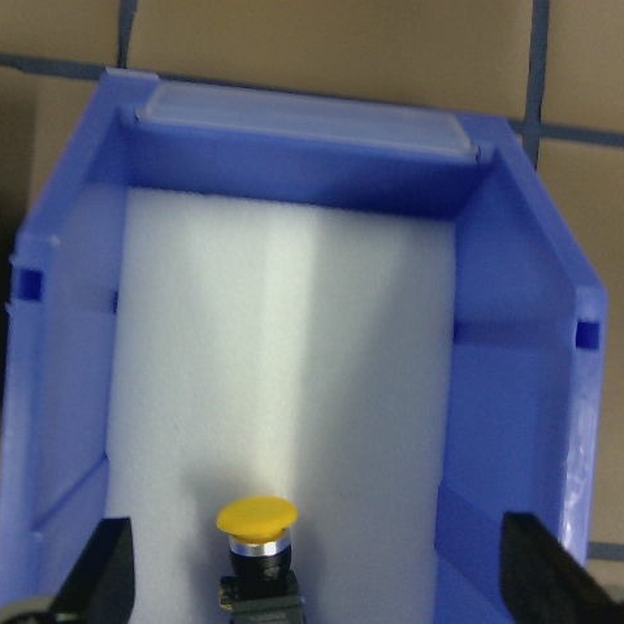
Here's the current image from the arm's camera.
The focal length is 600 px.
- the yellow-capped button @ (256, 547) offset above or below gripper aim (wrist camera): down by 6.1 centimeters
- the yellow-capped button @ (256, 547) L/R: left
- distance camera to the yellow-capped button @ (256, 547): 27.3 centimeters
